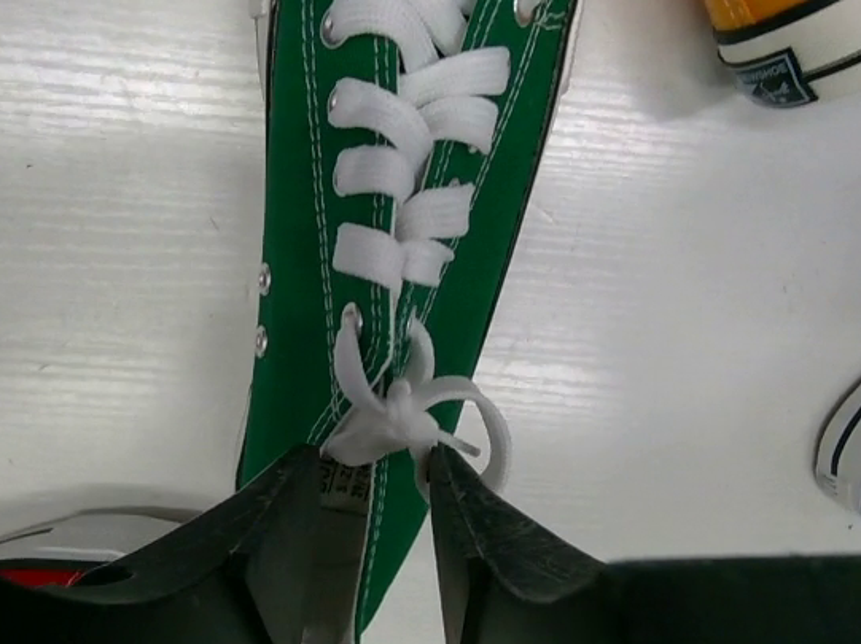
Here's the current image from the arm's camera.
Going sideways from the right border of the picture to the orange shoe at pixel column 794, row 51, would the path cross the green shoe at pixel column 412, row 107's horizontal position?
Answer: no
Which way should the wrist shift in the image, right or left, to go from hovering above the orange shoe at pixel column 794, row 51 to hovering above the green shoe at pixel column 412, row 107?
Answer: left
